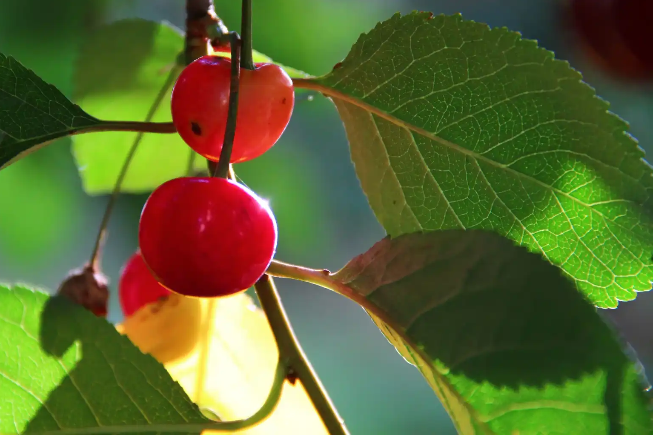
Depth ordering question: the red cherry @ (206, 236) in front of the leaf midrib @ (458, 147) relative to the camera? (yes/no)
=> Yes
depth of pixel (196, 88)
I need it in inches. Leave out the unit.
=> 5.1
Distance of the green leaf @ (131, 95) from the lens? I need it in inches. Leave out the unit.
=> 7.3
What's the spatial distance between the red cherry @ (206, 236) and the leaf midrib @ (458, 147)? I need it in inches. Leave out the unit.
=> 1.6
